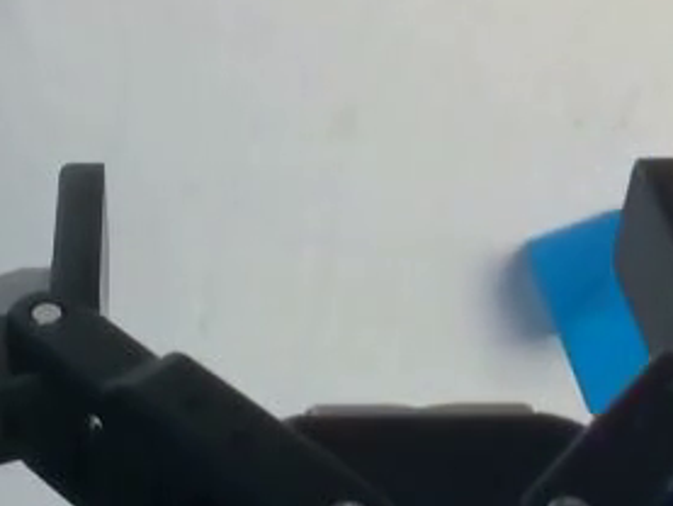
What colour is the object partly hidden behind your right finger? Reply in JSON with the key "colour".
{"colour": "blue"}

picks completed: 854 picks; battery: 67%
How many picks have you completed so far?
854 picks

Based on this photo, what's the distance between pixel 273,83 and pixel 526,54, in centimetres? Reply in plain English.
The segment joining pixel 273,83 and pixel 526,54 has a length of 8.5 cm.

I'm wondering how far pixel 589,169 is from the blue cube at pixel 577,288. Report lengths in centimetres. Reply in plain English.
The blue cube at pixel 577,288 and pixel 589,169 are 4.4 cm apart.

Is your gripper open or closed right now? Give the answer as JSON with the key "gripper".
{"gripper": "open"}

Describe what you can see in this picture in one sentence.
My dark gripper is over a plain whitish surface, with a blue block-like object partly hidden behind the finger on the right.

